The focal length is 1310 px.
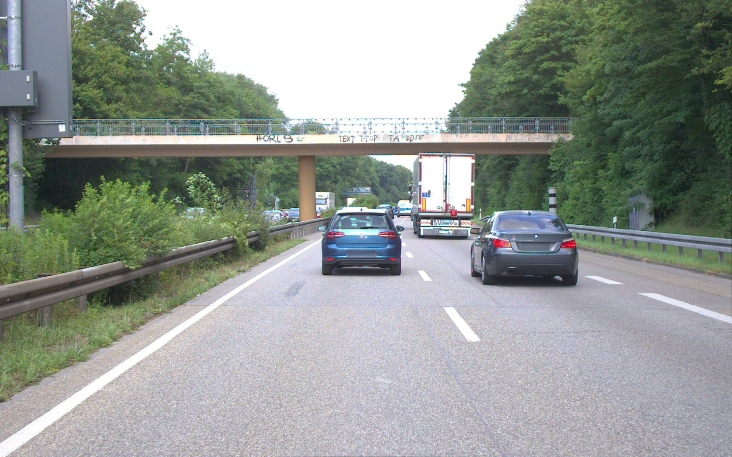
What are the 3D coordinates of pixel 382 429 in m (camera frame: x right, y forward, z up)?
(0.13, 8.87, -1.39)

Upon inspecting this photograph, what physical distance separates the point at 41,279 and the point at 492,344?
5.08 meters

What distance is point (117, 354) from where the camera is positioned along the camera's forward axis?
43.6ft

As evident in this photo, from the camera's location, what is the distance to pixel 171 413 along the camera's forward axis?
9511mm

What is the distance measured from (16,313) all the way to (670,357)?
6551mm

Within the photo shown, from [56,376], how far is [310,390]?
7.71 ft

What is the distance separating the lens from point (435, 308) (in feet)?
63.3

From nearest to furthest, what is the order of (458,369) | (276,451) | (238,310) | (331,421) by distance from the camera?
(276,451) < (331,421) < (458,369) < (238,310)

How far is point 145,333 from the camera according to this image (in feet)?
51.2

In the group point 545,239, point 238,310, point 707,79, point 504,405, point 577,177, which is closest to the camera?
point 504,405

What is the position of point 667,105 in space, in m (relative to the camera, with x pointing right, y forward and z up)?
(10.00, 42.98, 3.88)

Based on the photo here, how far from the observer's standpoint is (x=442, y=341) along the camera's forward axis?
48.9 feet

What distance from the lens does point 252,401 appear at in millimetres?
10157

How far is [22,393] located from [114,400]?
2.64ft

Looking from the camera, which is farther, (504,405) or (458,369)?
(458,369)

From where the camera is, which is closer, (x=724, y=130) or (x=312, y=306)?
(x=312, y=306)

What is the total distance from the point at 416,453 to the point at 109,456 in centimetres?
187

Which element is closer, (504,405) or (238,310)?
(504,405)

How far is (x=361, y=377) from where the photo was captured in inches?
457

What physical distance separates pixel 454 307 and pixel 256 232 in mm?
14603

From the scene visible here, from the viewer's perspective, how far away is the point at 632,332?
632 inches

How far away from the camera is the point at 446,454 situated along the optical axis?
26.5 feet

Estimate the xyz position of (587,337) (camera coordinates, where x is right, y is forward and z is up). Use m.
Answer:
(2.68, 15.61, -1.35)
